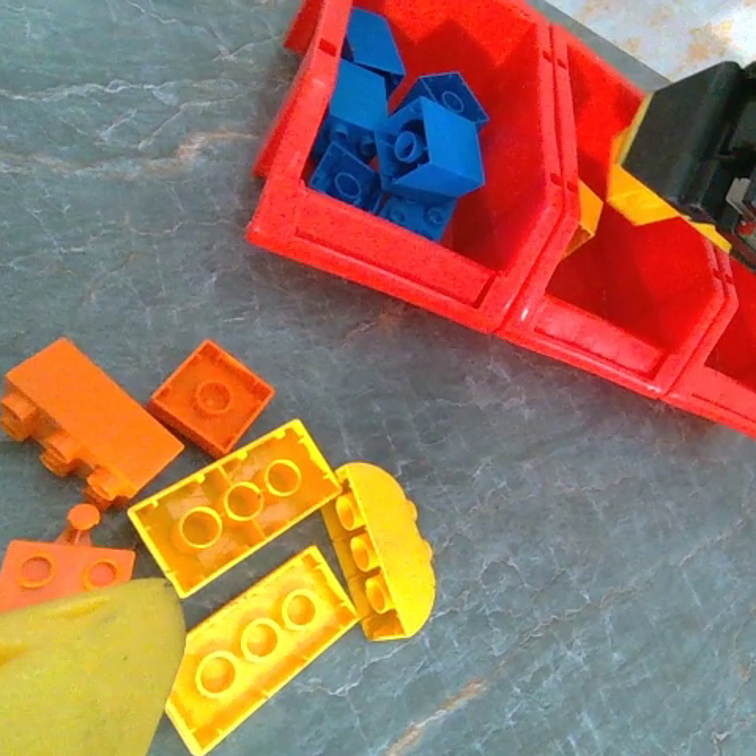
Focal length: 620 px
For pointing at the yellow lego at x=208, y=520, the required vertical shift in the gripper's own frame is down.
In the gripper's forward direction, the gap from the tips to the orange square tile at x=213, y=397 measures 13 centimeters.
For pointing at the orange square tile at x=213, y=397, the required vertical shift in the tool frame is down.
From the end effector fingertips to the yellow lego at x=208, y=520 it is 14 centimeters.
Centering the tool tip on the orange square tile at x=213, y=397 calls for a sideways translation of 10 centimeters left.
